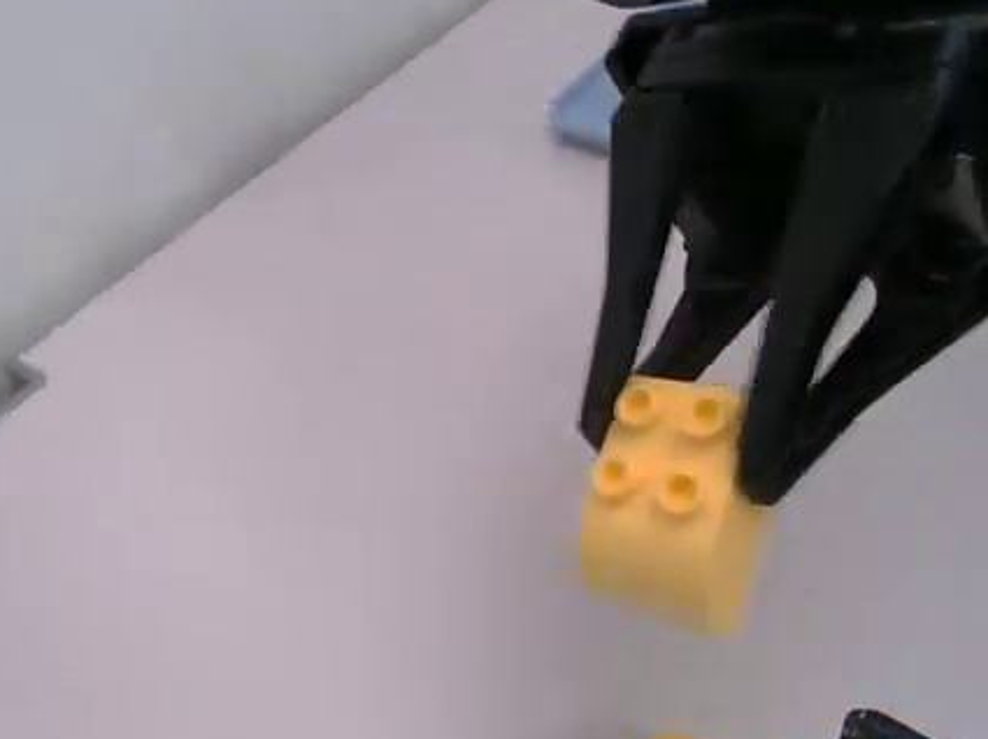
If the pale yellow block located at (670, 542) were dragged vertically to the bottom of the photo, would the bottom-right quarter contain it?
yes
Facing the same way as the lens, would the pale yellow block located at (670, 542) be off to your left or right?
right
